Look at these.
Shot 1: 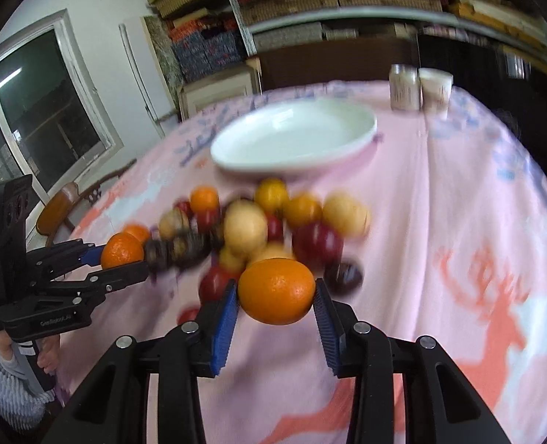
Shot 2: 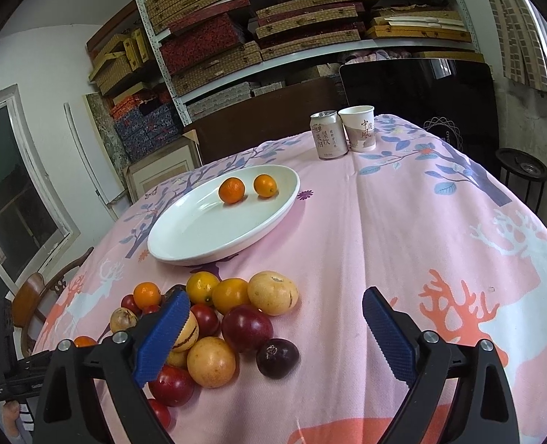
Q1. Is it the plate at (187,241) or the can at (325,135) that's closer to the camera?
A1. the plate

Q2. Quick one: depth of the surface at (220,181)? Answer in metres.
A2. approx. 0.449m

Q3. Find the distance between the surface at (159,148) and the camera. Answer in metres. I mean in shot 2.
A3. approx. 1.324m

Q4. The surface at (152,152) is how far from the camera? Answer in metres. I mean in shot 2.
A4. approx. 1.346m

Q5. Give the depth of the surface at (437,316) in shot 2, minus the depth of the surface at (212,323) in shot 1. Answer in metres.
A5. 0.052m

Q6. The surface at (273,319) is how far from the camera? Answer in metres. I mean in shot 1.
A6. approx. 0.103m

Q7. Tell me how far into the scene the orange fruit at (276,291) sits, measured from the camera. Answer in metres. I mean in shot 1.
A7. approx. 0.101m

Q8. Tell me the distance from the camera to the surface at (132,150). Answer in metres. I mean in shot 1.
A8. approx. 1.202m

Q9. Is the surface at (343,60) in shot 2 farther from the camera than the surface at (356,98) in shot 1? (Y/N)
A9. Y

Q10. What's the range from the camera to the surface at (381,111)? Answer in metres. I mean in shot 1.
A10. approx. 0.381m

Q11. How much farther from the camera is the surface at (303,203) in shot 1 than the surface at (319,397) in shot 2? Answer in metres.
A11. 0.083m

